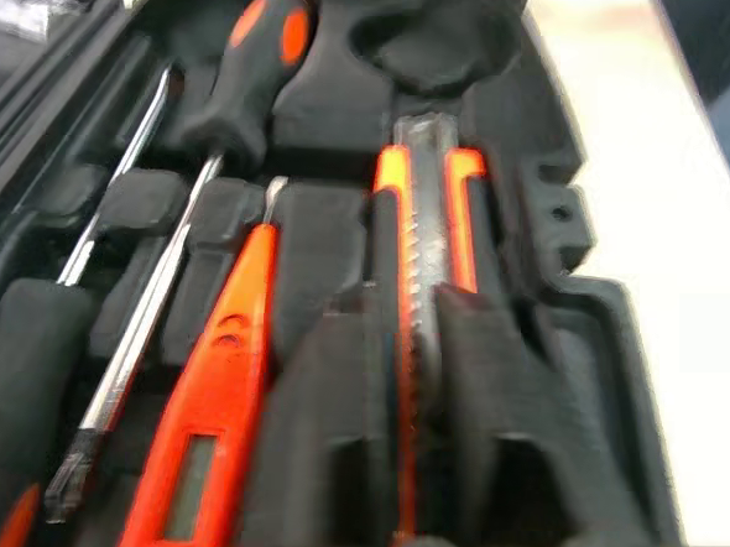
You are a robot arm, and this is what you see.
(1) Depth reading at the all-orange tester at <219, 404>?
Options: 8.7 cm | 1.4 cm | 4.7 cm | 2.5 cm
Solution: 8.7 cm
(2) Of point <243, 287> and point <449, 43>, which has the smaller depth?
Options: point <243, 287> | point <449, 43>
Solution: point <243, 287>
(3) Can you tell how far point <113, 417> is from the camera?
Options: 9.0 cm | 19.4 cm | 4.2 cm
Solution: 9.0 cm
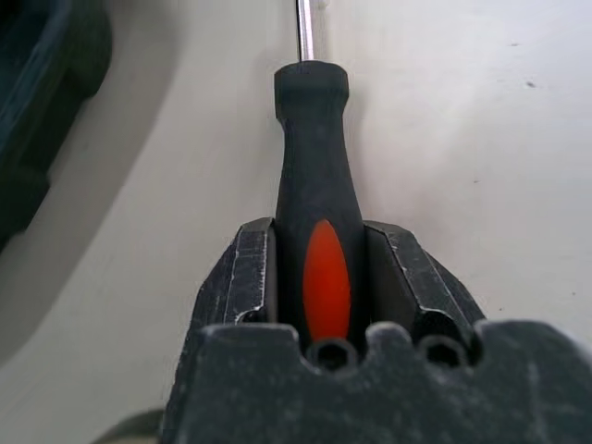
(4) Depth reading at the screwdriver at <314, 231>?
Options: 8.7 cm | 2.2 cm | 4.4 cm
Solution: 8.7 cm
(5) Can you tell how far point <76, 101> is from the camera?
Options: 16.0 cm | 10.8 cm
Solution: 10.8 cm
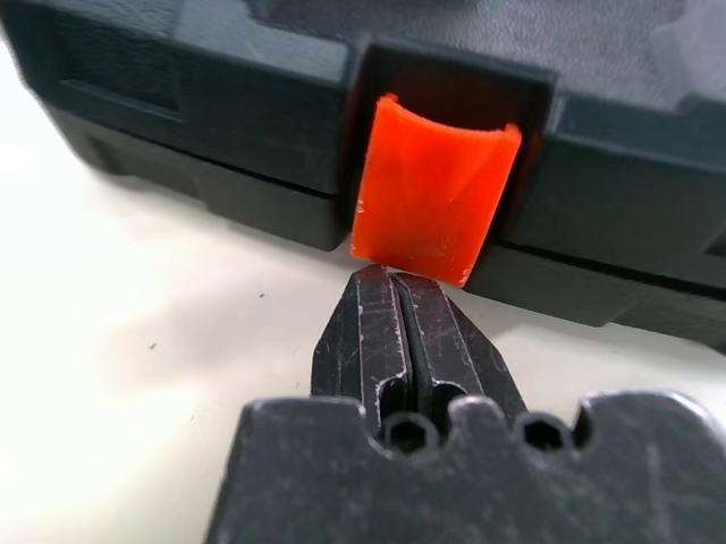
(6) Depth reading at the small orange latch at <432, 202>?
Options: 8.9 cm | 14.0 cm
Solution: 8.9 cm
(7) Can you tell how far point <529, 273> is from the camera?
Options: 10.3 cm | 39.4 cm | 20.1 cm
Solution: 10.3 cm
